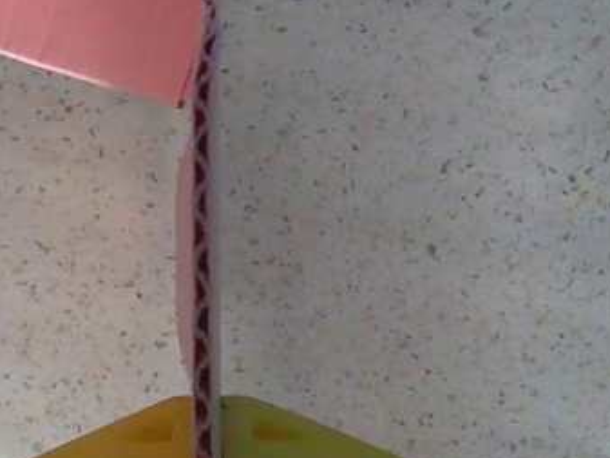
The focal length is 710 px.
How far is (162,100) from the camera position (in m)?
0.225

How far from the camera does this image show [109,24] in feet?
0.714

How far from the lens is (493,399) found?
0.292 meters

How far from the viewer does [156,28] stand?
0.723ft

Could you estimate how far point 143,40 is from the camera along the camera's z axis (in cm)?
22.0

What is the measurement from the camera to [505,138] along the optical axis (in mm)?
280

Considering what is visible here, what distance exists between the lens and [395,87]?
0.273 m

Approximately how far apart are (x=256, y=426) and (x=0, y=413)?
228 millimetres

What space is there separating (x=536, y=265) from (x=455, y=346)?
44mm

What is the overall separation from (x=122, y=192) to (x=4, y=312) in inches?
2.64

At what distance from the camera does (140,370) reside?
0.277 m

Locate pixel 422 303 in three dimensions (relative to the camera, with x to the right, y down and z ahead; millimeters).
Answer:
(44, 28, 284)

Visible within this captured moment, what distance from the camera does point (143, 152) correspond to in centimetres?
26.7

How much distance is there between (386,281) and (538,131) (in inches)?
3.18

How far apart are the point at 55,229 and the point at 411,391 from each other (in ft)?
0.500

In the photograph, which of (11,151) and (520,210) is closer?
(11,151)

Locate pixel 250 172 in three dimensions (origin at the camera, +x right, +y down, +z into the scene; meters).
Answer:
(-0.021, -0.022, 0.272)

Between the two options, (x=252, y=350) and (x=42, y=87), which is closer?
(x=42, y=87)

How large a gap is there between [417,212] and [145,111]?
4.37 inches

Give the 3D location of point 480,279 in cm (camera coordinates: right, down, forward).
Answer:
(6.6, 1.9, 28.5)
